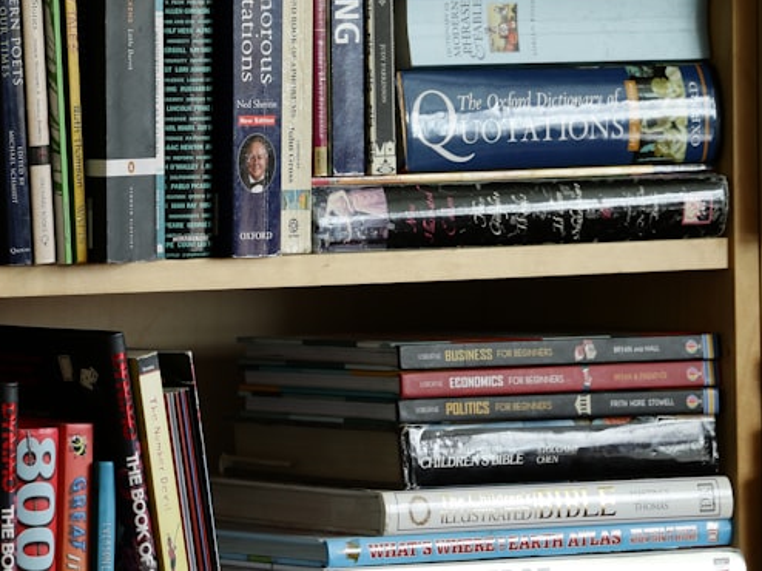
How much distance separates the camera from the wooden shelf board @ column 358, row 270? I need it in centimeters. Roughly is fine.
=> Approximately 175 centimeters.
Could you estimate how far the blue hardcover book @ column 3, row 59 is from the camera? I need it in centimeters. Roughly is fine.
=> That's 169 centimeters.
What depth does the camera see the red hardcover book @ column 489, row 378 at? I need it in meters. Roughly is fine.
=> It's roughly 1.79 meters from the lens.
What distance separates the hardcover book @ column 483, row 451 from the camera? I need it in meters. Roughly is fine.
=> Maybe 1.79 meters.
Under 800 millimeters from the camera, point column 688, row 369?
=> no
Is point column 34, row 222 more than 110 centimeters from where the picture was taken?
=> yes
